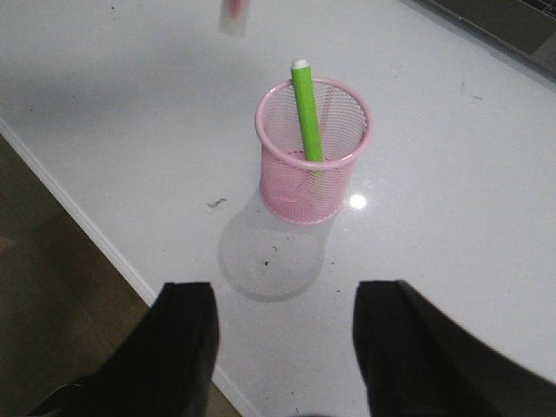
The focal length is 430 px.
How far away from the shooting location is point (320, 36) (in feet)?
1.703

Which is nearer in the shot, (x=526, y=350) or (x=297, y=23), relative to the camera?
(x=526, y=350)

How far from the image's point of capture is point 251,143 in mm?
433

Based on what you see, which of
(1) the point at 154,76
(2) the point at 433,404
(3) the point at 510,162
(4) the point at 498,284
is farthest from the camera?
(1) the point at 154,76

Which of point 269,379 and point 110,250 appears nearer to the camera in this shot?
point 269,379

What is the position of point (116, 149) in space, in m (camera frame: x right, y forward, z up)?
(-0.156, 0.423, 0.048)

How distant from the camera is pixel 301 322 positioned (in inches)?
13.47

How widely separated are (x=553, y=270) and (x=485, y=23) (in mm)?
316

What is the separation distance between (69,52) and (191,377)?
0.504m

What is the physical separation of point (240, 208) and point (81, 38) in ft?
0.965

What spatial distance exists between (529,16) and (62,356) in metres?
1.188

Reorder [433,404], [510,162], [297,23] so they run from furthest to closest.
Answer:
[297,23] > [510,162] > [433,404]

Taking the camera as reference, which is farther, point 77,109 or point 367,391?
point 77,109

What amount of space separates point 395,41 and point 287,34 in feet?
0.426

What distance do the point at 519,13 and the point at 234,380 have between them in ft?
1.777

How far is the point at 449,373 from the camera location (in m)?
0.077

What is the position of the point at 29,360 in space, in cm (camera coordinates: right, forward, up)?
(-61.2, 107.7, -40.6)

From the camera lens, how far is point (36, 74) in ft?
1.542

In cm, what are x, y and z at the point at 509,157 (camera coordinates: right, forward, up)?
(23.5, 43.3, 4.1)

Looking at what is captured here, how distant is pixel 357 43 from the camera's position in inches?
20.23

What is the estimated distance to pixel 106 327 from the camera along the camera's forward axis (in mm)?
1122

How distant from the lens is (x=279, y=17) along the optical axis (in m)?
0.534

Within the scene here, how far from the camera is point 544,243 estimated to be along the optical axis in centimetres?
38.5
